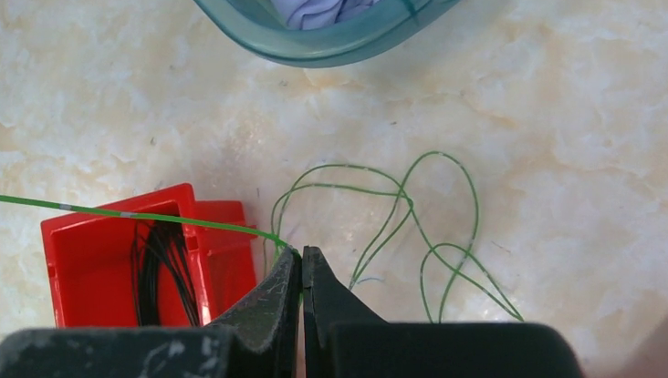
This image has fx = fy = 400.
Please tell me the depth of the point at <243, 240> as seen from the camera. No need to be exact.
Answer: Around 27 cm.
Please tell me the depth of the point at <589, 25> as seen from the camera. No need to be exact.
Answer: Around 24 cm.
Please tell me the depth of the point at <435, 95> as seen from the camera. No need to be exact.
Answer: Around 26 cm.
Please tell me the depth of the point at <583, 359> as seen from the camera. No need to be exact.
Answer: Around 24 cm.
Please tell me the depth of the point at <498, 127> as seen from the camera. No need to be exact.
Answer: Around 25 cm.
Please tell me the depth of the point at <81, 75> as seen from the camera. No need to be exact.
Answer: Around 34 cm.
